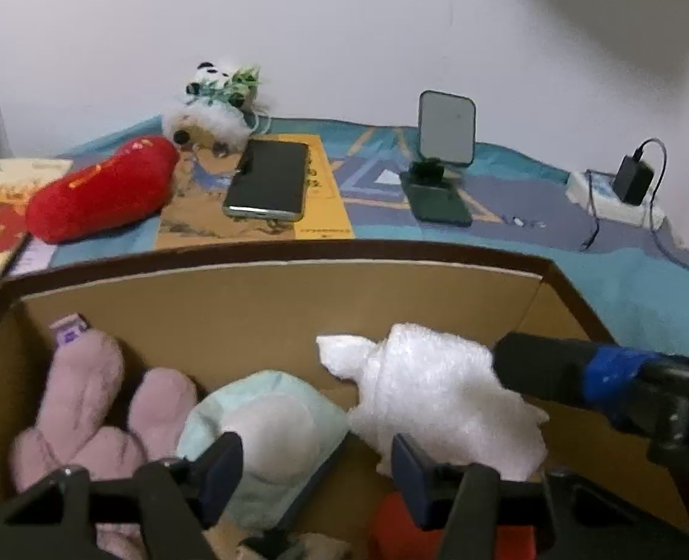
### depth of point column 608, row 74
Approx. 53.9 cm.

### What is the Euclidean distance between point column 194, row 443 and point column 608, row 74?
Approx. 69.7 cm.

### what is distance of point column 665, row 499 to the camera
Approx. 16.3 cm.

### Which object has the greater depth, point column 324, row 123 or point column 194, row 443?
Point column 324, row 123.

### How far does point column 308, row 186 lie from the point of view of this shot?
Approx. 47.9 cm.

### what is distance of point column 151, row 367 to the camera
Approx. 24.5 cm.

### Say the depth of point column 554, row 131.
Approx. 60.6 cm.

